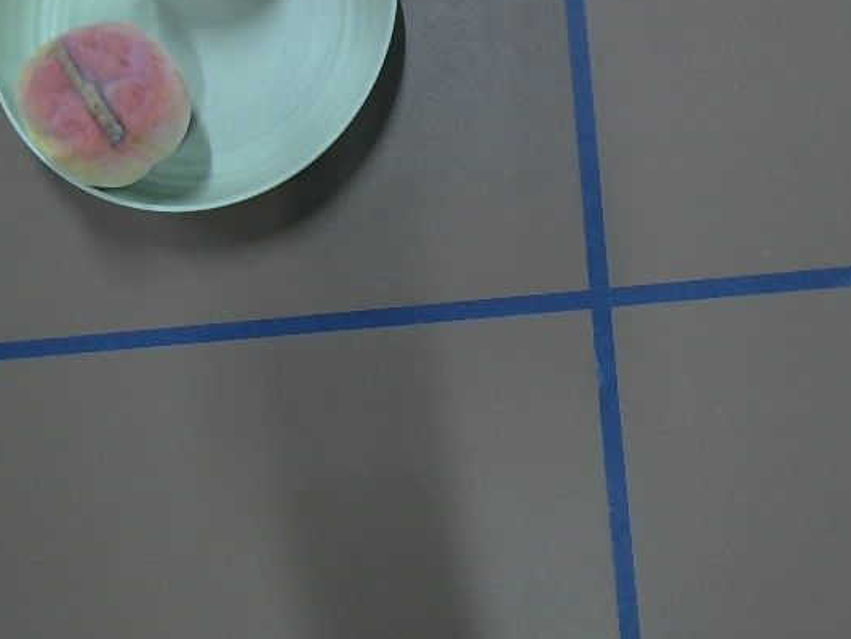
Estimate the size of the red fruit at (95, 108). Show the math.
True size ≈ 7.5 cm
Opposite edges: (42, 151), (165, 54)
Apparent size = √((165 - 42)² + (151 - 54)²) = 157 px
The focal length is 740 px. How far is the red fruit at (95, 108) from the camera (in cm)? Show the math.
Depth = focal length × true size / apparent size = 740 × 7.5 / 157 = 35.4 cm
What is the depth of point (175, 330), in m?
0.414
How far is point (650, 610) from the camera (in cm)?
38.1
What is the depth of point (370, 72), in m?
0.380
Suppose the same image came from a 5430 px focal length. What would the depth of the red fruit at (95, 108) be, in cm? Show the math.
Depth = focal length × true size / apparent size = 5430 × 7.5 / 157 = 259.4 cm
